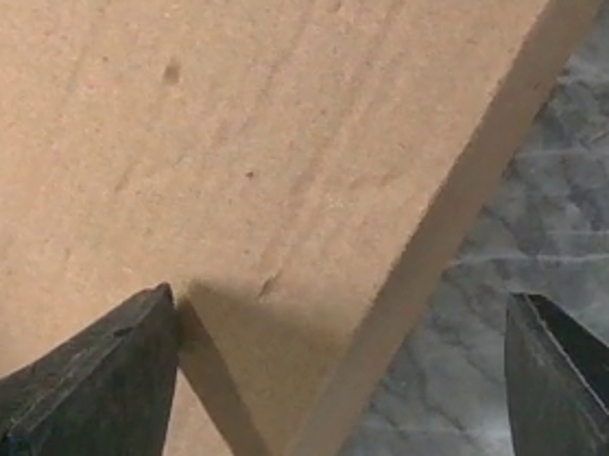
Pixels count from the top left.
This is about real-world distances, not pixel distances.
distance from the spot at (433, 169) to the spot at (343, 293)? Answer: Around 2.3 centimeters.
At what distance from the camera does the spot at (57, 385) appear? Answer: About 10.3 centimeters.
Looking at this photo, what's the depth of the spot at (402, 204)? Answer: The depth is 13.0 centimeters.
